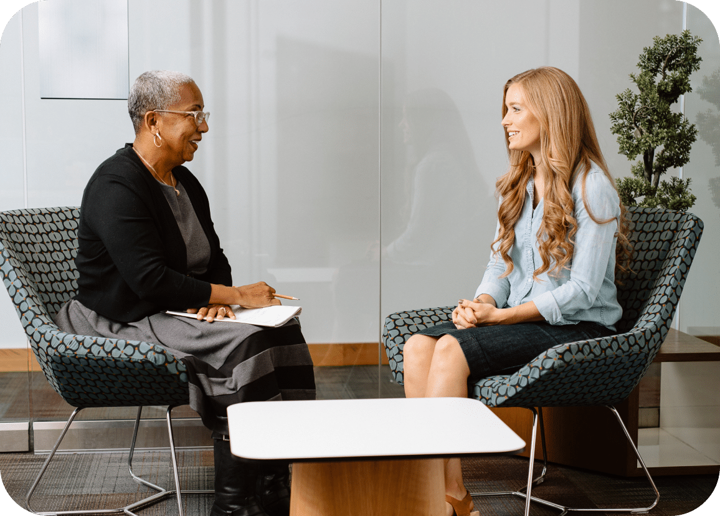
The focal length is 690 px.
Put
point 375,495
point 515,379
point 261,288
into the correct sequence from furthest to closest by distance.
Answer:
point 261,288 → point 515,379 → point 375,495

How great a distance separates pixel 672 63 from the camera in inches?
124

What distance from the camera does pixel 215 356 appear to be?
2344 mm

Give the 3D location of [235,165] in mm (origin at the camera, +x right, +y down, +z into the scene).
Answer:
(-605, -448, 3355)

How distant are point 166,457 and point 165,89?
1.64 meters

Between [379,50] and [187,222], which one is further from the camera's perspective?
[379,50]

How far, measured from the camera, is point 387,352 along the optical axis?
2.61 meters

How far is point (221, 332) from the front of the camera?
235 centimetres

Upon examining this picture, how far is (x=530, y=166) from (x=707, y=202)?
4.36 feet

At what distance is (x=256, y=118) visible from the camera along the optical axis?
11.0 ft

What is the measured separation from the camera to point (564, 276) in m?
2.39

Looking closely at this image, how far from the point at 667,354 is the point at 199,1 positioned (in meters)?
2.60

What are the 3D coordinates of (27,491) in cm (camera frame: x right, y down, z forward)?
(-129, 91, 269)

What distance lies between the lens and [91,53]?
320cm

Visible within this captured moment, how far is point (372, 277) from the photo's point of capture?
3502 mm

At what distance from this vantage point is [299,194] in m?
3.41

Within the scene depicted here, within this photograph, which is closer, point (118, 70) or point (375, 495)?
point (375, 495)

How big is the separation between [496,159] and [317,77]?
0.98m

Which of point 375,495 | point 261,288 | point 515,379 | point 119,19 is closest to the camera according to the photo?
point 375,495

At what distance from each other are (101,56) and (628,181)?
97.4 inches

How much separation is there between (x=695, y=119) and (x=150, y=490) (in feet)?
10.1

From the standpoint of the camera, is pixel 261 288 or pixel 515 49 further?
pixel 515 49

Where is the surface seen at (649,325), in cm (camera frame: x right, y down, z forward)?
(96, 22, 230)
